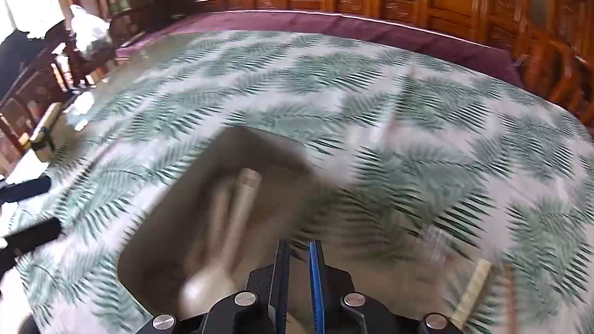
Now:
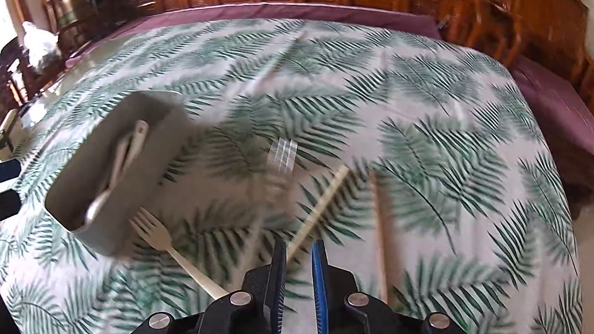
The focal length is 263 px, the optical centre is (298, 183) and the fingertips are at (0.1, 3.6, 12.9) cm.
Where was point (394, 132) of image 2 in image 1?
[518, 217]
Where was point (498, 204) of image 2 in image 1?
[583, 293]
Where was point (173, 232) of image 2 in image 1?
[308, 328]
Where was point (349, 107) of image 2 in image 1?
[480, 182]
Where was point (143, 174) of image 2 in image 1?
[271, 253]
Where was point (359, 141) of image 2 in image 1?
[493, 227]
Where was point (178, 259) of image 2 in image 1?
out of view
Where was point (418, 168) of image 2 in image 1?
[535, 259]
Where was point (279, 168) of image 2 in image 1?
[431, 260]
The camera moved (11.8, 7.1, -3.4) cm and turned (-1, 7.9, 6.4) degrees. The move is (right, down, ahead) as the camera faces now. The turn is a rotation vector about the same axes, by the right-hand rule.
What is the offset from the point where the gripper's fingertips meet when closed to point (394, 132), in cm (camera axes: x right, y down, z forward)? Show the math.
Same point in image 1: (518, 217)
Lens distortion: too large to triangulate
Estimated depth ≈ 30.4 cm
Right of the camera ≈ 11.8 cm
Down from the camera ≈ -6.3 cm
From the fingertips = (right, down, depth) − fingertips = (11.8, -6.3, 30.4) − (0.1, 3.6, 12.9) = (11.7, -9.9, 17.5) cm
Between the fingers? no
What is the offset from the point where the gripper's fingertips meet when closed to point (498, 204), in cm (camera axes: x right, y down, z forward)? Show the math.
Same point in image 1: (583, 293)
Lens distortion: too large to triangulate
Estimated depth ≈ 23.5 cm
Right of the camera ≈ 22.7 cm
Down from the camera ≈ 2.3 cm
From the fingertips = (right, down, depth) − fingertips = (22.7, 2.3, 23.5) − (0.1, 3.6, 12.9) = (22.6, -1.3, 10.6) cm
Between the fingers? no
